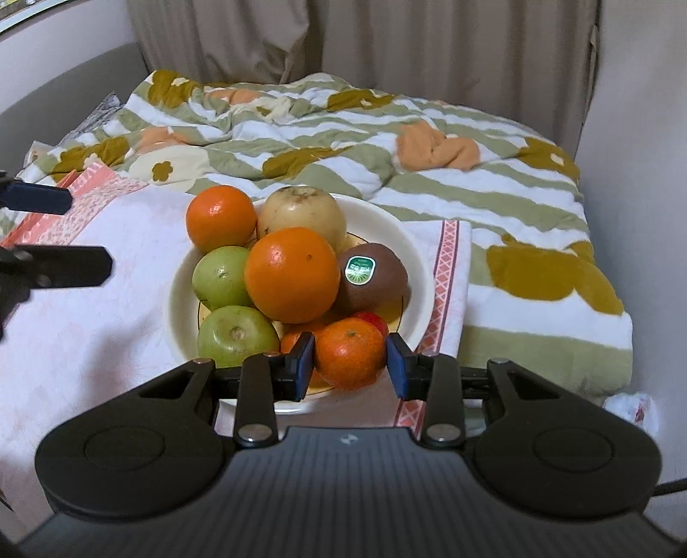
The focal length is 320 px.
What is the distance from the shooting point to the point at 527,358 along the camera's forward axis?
13.09 inches

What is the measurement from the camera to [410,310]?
22.3cm

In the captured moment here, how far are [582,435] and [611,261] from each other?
889 mm

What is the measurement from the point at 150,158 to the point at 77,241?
21.79 inches

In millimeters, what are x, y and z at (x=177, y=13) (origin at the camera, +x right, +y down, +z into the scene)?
(-830, -1224, 1036)

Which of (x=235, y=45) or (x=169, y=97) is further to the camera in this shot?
(x=235, y=45)

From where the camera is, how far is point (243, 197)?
240 millimetres

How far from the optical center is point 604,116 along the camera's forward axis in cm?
68.7

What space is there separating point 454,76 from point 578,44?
0.533 metres

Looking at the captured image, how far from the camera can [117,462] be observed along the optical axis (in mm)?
38

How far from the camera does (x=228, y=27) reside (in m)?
1.049

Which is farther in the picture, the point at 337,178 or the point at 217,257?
the point at 337,178

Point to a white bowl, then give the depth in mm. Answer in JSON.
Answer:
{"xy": [417, 286], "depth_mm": 226}

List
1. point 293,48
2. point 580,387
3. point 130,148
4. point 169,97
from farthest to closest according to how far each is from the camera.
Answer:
point 293,48 → point 169,97 → point 130,148 → point 580,387

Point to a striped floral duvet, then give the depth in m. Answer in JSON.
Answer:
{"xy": [472, 172], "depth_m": 0.710}

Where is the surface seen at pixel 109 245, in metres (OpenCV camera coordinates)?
(-0.287, -0.022, 0.309)

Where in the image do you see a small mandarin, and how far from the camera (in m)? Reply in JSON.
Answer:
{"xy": [350, 354], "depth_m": 0.129}

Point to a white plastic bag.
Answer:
[631, 404]

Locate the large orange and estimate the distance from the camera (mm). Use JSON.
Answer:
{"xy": [292, 275], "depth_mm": 178}

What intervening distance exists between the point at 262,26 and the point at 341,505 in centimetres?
144.1

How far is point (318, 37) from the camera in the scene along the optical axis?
108.4cm

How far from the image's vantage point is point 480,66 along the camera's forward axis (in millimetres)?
991
